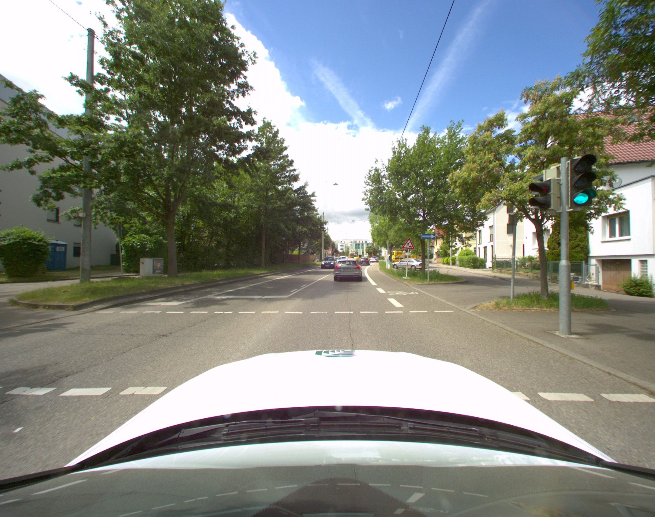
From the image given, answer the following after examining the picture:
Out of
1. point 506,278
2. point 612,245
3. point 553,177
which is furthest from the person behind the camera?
point 506,278

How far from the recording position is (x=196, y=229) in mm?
23193

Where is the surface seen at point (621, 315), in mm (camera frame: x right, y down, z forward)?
(7251, 1449, 6143)

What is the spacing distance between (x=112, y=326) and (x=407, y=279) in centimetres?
1348

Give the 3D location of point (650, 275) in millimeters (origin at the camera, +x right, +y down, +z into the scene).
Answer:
(16244, 934, 12497)

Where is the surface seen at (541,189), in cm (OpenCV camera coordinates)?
(418, -133, 489)

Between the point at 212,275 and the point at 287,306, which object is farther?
the point at 212,275

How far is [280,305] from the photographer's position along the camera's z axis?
315 inches

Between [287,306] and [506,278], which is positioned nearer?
[287,306]

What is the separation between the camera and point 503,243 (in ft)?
108

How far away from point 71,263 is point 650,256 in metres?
39.7

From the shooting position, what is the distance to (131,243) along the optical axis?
58.3ft

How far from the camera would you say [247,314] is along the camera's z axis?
6.73m

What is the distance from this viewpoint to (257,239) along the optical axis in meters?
31.4

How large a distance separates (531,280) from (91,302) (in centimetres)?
2396

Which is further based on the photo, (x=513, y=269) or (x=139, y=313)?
(x=513, y=269)

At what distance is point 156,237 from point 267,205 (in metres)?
8.87

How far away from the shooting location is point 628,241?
44.7 ft

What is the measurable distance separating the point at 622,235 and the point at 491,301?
14542mm

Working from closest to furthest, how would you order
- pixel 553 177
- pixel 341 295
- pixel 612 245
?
pixel 553 177 → pixel 341 295 → pixel 612 245

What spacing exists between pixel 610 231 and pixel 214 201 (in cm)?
2548

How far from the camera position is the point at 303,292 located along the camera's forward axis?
1073cm

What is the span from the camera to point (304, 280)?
16703mm
